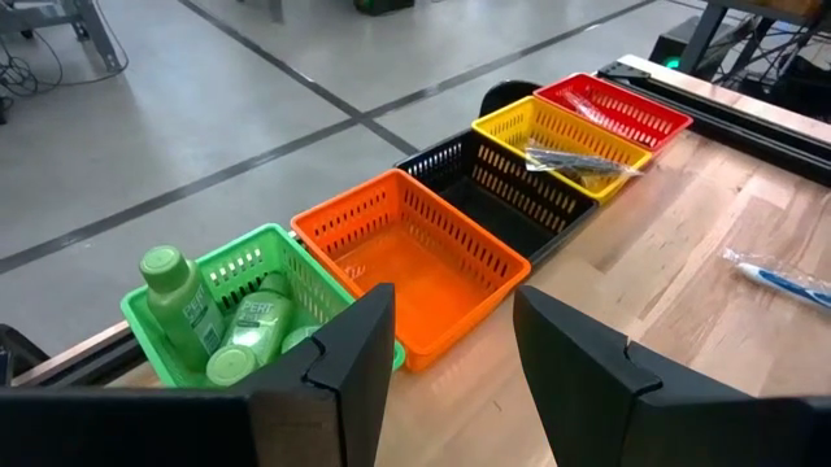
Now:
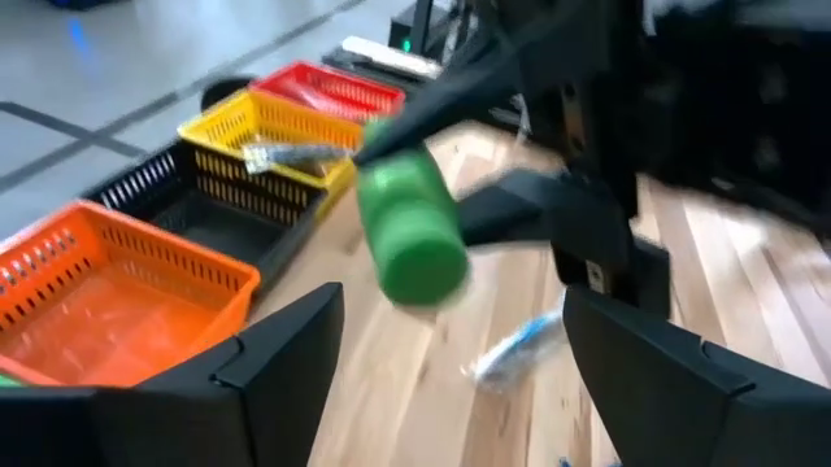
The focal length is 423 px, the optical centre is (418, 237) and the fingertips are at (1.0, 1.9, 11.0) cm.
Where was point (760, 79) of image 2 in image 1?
out of view
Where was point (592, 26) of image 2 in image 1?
out of view
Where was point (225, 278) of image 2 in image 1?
[495, 262]
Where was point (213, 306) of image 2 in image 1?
[476, 283]
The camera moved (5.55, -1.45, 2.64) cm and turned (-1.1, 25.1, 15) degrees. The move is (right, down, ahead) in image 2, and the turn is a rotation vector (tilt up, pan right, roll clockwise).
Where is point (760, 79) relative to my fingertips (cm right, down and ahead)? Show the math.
Match in image 1: out of view, so can't triangulate
Depth by eye: about 11.2 cm
Right of the camera: about 9.2 cm
Down from the camera: about -4.3 cm
From the fingertips = (right, down, depth) - fingertips = (9.2, -4.3, 11.2) - (1.0, 1.9, 11.0) = (8.2, -6.2, 0.2) cm
Between the fingers? no
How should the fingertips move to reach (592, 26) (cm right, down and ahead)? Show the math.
Match in image 1: out of view, so can't triangulate
Depth by eye: about 11.2 cm
Right of the camera = (x - centre x) * depth / focal length = (592 - 418) * 11.2 / 423 = 4.6 cm
Down from the camera = (y - centre y) * depth / focal length = (26 - 237) * 11.2 / 423 = -5.6 cm
From the fingertips = (right, down, depth) - fingertips = (4.6, -5.6, 11.2) - (1.0, 1.9, 11.0) = (3.6, -7.5, 0.2) cm
Between the fingers? no
